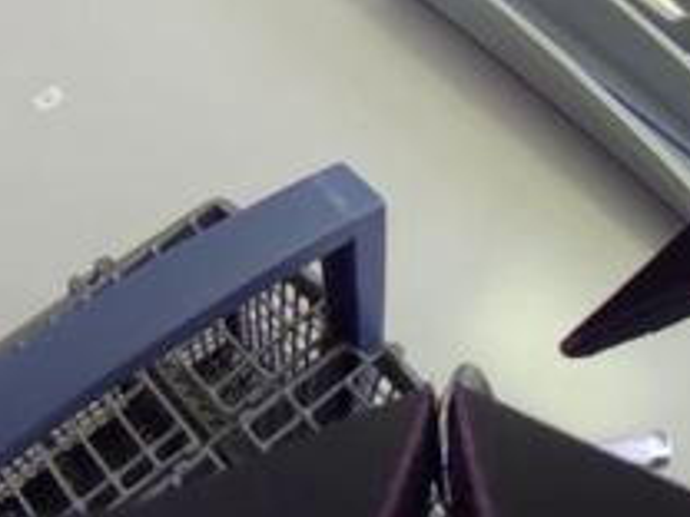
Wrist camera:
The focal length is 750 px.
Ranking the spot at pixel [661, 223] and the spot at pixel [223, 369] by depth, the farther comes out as the spot at pixel [661, 223].
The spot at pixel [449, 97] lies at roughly 48cm from the camera.
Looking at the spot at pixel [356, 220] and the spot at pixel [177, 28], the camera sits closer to the spot at pixel [356, 220].
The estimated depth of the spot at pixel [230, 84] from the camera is 47cm.
